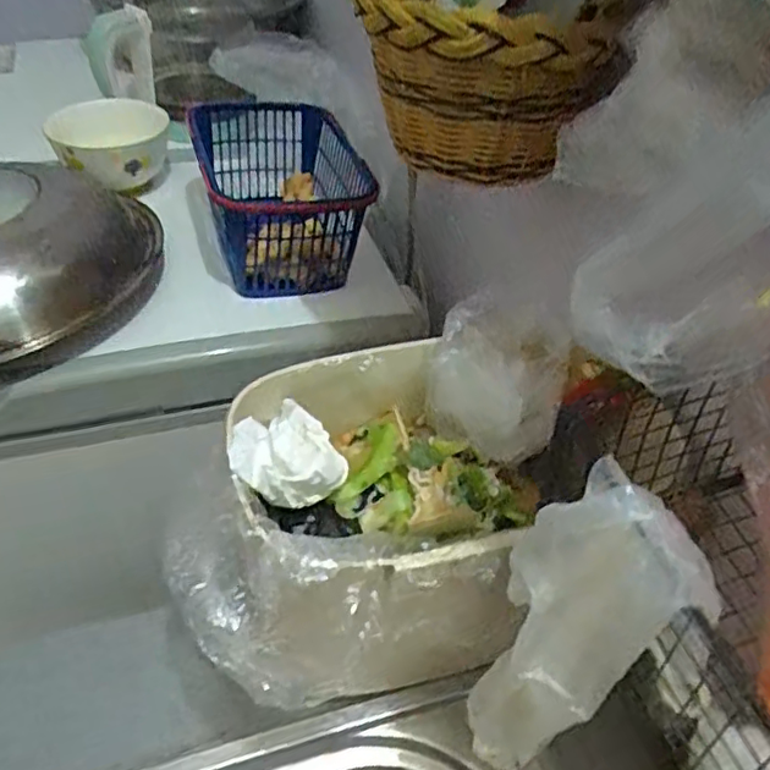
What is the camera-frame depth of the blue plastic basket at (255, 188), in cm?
74.1
